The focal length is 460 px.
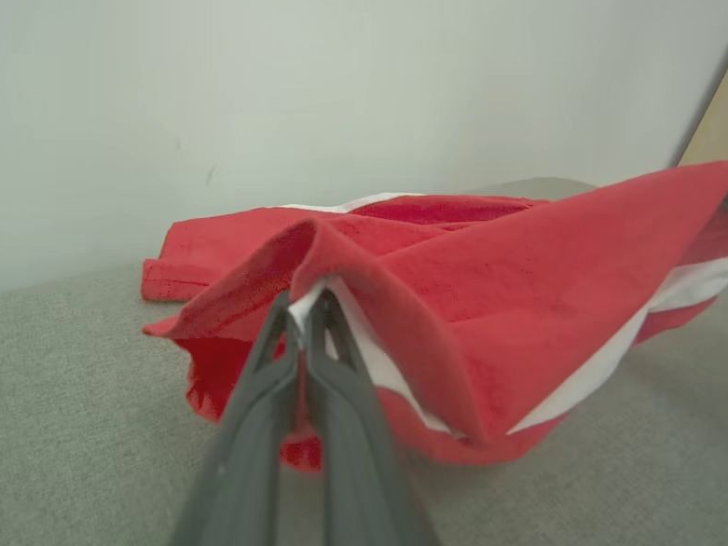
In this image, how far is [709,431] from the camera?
26.6 cm

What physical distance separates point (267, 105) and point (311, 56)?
71mm

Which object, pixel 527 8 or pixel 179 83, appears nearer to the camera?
pixel 179 83

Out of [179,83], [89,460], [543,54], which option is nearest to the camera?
[89,460]

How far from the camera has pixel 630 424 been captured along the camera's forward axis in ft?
0.835

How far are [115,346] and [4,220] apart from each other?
22.8cm

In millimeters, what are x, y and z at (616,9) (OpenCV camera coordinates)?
(384, -403, 747)

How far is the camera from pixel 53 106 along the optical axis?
33.9 centimetres

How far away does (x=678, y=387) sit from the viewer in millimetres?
297

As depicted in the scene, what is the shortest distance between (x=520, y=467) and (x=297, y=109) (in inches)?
16.61

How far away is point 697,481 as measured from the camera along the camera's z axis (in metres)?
0.232

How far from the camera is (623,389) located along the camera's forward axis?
0.280 m

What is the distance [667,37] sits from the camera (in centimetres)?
86.6

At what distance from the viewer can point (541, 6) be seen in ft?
2.169

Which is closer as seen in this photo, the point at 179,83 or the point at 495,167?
the point at 179,83

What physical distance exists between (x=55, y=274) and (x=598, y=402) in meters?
0.451

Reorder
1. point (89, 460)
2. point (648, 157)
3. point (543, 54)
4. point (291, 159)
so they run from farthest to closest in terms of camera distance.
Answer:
point (648, 157) > point (543, 54) > point (291, 159) > point (89, 460)

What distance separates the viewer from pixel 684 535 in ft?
0.670

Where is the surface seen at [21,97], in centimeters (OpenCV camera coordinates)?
(-27.0, -14.1, 32.1)

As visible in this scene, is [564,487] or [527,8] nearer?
[564,487]

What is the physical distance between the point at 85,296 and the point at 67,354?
60 mm

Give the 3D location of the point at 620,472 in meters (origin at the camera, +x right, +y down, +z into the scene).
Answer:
(0.121, 0.095, 0.224)

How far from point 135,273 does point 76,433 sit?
0.146 meters
